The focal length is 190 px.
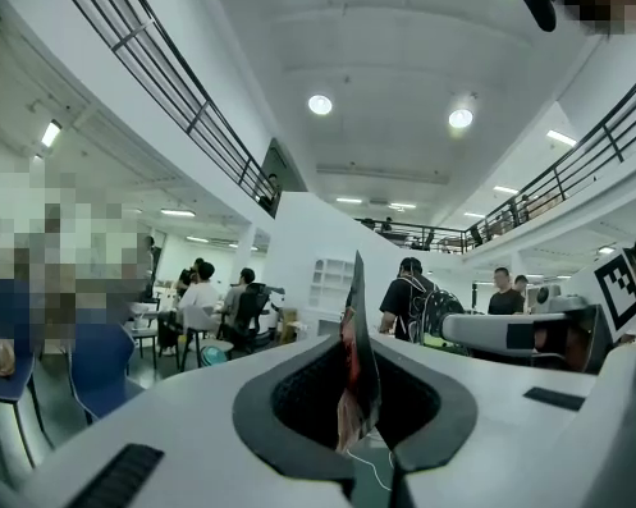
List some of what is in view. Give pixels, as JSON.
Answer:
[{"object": "flat tea bag", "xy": [357, 347]}]

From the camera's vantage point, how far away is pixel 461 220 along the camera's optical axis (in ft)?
27.481

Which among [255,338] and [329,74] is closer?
[255,338]

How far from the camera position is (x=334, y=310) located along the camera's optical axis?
14.586 feet

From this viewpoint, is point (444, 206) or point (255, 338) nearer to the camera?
point (255, 338)

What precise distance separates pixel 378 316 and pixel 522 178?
23.839ft

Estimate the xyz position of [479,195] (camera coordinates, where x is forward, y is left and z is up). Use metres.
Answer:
(6.212, -6.684, 2.450)

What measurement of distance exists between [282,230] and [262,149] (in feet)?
7.650

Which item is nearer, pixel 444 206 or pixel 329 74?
pixel 329 74

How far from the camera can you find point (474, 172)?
5.147 meters

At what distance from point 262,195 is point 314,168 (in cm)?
323.0

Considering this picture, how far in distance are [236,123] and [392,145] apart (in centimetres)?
473.6

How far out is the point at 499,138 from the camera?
11.519 ft

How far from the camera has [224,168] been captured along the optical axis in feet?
11.825

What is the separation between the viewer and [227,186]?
134.58 inches

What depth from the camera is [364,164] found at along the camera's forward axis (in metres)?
6.818

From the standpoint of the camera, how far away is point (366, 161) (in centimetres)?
666.7

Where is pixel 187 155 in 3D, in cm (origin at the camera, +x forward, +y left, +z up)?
(244.5, 196.2, 140.1)
